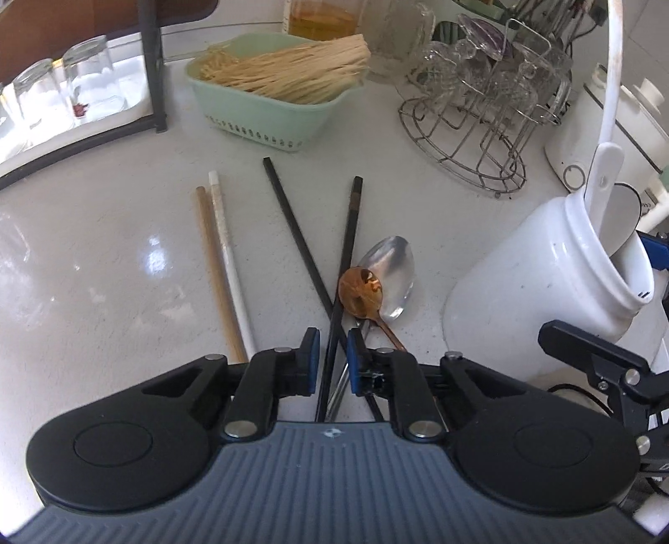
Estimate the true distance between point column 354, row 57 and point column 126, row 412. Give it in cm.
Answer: 25.3cm or so.
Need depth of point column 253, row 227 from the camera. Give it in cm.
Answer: Around 21.0cm.
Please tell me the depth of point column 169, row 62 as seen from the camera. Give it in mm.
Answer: Point column 169, row 62 sits about 314mm away.
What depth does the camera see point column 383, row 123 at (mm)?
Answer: It's 307mm away.
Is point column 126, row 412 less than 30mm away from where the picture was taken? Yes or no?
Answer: no
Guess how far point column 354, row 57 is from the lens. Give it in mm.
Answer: I'd say 203mm.
